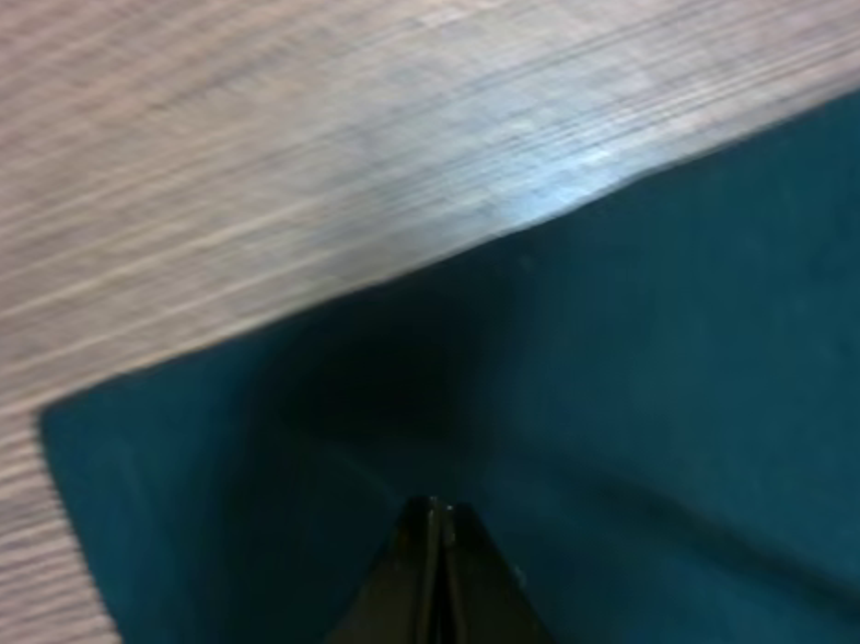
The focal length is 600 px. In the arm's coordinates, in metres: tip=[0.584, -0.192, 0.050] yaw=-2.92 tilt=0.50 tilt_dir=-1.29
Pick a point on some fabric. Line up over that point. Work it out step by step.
Fabric: at (706, 376)
Where the gripper would land: (446, 461)
Error right in the picture ≈ 0.064 m
Error up in the picture ≈ 0.023 m
Picture right, in the arm's axes = (cos(yaw), sin(yaw)) = (cos(-2.92), sin(-2.92)) = (-0.976, -0.220)
Picture up, in the arm's axes = (-sin(yaw), cos(yaw)) = (0.220, -0.976)
Move = error right × picture right + error up × picture up = 0.064 × (-0.976, -0.220) + 0.023 × (0.220, -0.976) = (-0.057, -0.037) m
New position = tip + move = (0.584, -0.192) + (-0.057, -0.037) = (0.527, -0.229) m
Distance to move = √((-0.057)² + (-0.037)²) = 0.068 m
Lined up already (within 0.02 m)? 0.068 ≥ 0.02, so no
